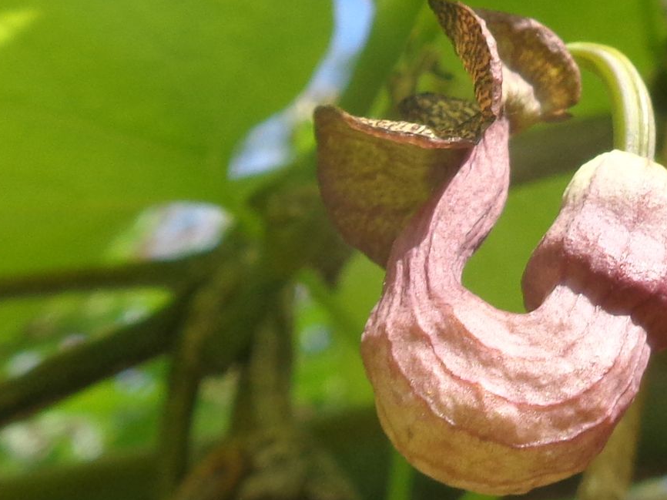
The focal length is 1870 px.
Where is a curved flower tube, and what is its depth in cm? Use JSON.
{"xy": [572, 290], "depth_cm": 15.2}
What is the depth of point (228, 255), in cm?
24.3
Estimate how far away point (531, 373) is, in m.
0.148
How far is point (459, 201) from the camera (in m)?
0.156
